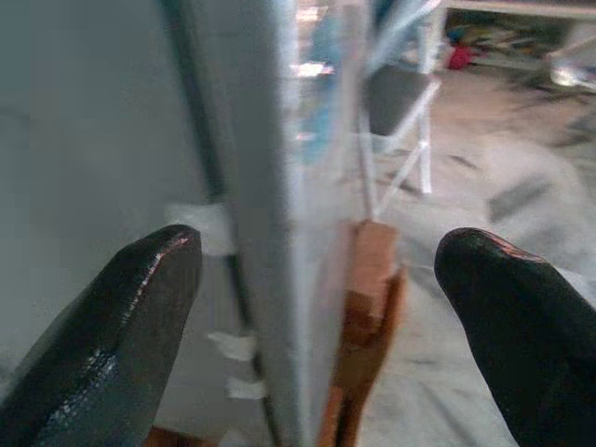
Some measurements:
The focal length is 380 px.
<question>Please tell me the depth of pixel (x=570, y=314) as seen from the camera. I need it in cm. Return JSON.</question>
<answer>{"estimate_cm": 6.0}</answer>
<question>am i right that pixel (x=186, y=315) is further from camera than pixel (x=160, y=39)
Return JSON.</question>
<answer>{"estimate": false}</answer>
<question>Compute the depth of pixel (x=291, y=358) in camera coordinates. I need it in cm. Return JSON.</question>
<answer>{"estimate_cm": 27.7}</answer>
